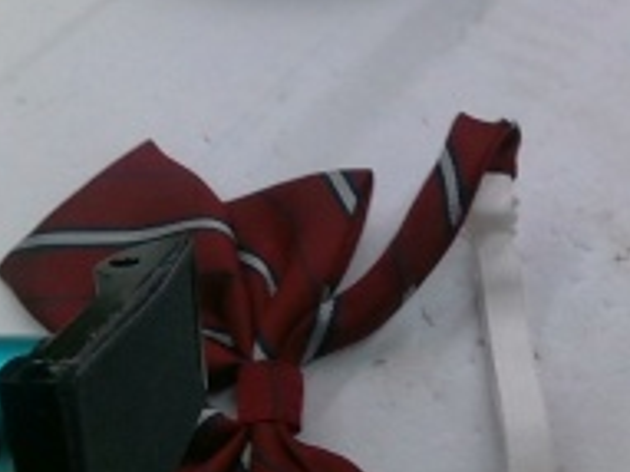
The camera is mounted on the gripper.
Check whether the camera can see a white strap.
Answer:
yep
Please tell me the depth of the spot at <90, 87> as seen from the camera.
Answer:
roughly 25.8 cm
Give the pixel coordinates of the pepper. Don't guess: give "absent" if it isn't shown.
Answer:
absent
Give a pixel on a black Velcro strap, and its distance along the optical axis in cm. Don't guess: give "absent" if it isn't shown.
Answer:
absent
